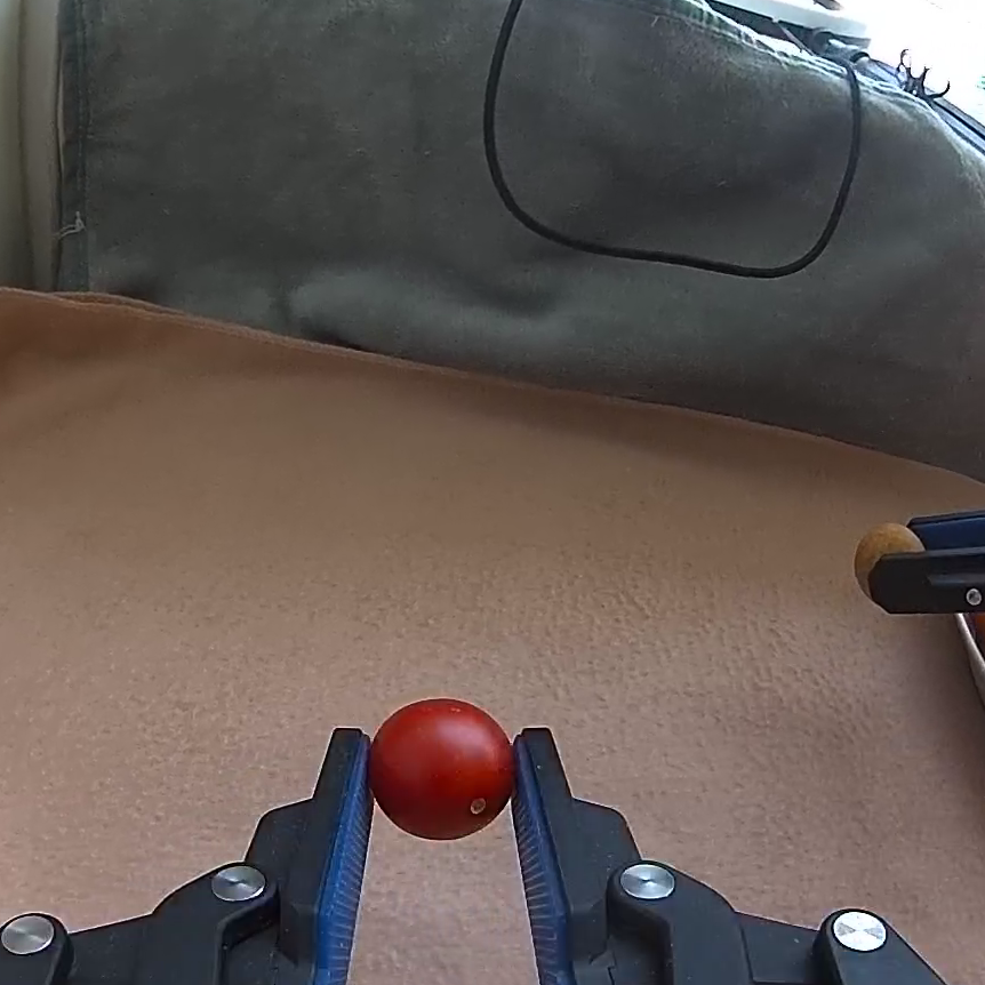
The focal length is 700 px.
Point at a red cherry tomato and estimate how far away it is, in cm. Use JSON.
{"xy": [440, 766], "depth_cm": 10.5}
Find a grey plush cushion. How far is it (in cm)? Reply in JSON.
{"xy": [269, 105], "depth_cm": 23.0}
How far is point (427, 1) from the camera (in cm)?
20.0
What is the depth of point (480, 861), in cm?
16.1
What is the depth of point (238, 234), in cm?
27.1
